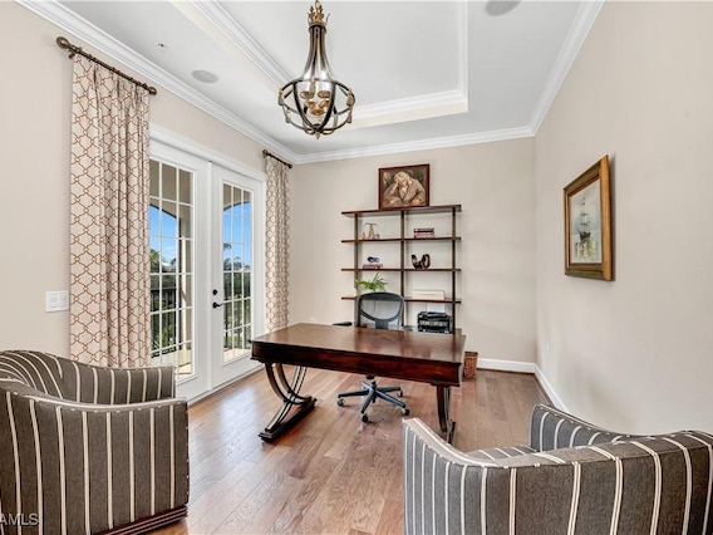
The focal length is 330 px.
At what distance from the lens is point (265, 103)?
3222 millimetres

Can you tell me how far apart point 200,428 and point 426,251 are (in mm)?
3060

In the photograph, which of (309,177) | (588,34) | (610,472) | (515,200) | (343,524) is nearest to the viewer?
(610,472)

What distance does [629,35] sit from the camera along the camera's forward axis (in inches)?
62.2

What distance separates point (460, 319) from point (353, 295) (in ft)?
4.68

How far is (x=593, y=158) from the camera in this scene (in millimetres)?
2044

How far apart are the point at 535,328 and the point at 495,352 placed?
0.53 metres

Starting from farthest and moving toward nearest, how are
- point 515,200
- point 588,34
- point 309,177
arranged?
point 309,177
point 515,200
point 588,34

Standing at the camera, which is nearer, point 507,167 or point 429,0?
point 429,0

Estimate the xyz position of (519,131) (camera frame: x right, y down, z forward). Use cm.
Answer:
(187, -157, 380)

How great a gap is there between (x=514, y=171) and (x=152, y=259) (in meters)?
3.89

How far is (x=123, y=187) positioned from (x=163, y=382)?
1417 millimetres

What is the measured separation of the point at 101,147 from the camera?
220 centimetres

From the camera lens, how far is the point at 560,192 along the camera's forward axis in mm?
2743

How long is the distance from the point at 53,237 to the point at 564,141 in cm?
368

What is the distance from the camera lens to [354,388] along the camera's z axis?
341 centimetres

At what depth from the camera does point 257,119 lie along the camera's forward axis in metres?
3.60

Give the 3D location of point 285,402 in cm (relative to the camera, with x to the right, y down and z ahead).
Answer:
(-56, 107, 260)

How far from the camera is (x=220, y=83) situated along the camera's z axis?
2864mm

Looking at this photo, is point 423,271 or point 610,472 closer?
point 610,472

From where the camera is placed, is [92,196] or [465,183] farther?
[465,183]

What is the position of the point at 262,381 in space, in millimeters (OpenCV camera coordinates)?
(-1059, 1286, 3706)

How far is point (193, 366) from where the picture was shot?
10.3 ft
